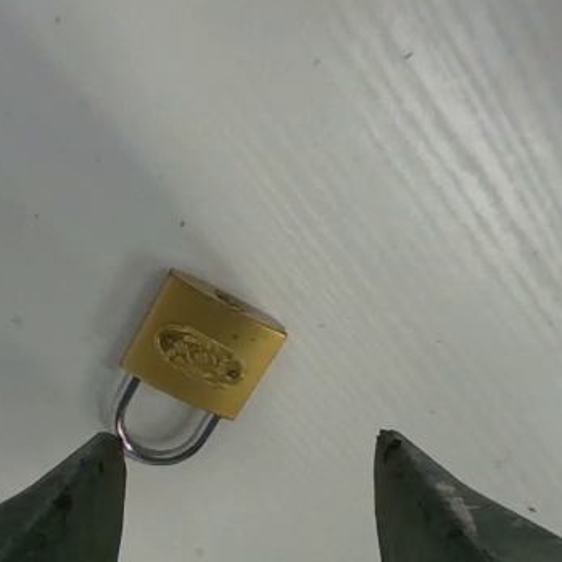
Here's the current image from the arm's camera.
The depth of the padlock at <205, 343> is 8 inches.
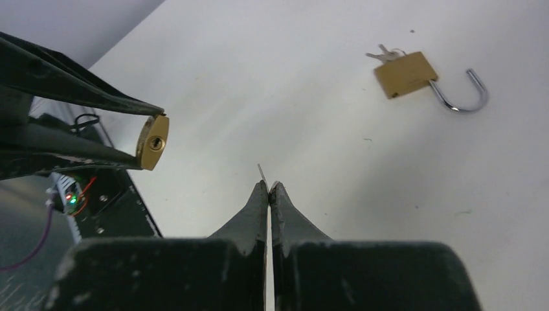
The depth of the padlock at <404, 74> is 15 inches.
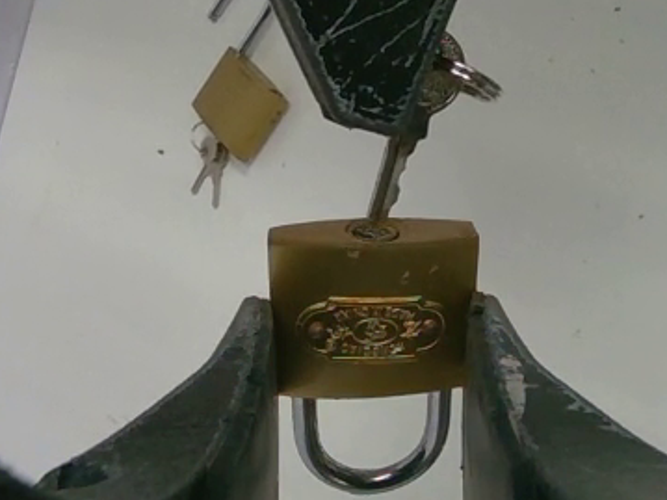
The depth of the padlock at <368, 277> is 5 inches.
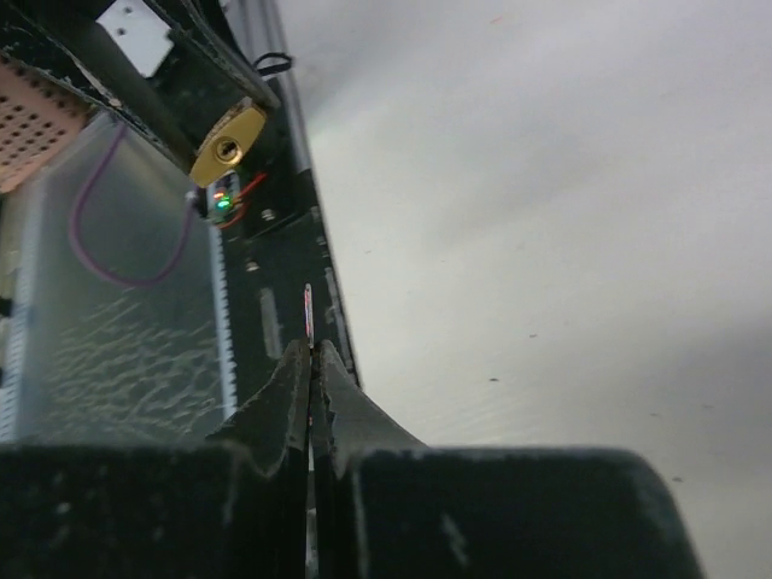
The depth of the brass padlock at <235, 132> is 8 inches.
